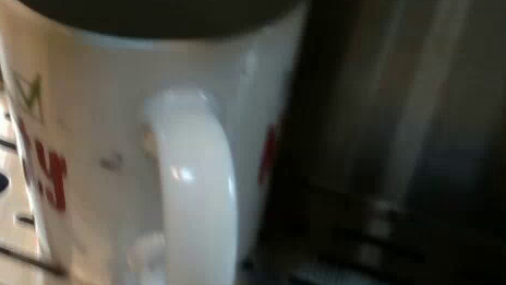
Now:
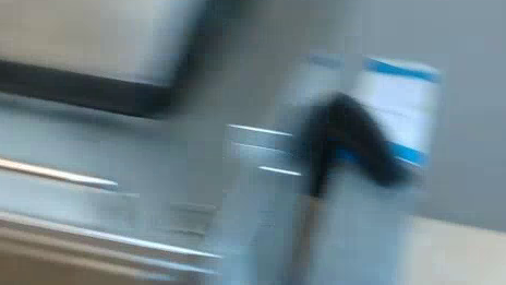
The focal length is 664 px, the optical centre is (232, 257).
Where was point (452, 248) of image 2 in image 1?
out of view
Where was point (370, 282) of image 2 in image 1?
out of view
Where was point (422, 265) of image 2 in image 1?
out of view
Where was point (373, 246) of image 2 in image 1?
out of view
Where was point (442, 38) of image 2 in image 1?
out of view
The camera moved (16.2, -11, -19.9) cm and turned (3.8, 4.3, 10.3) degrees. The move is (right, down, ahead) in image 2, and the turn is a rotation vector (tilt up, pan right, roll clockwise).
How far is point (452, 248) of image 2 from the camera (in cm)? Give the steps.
Same point in image 1: out of view, so can't triangulate
Depth by eye ≈ 68.9 cm
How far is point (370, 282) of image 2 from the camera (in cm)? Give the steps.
Same point in image 1: out of view, so can't triangulate
Depth by eye ≈ 53.7 cm
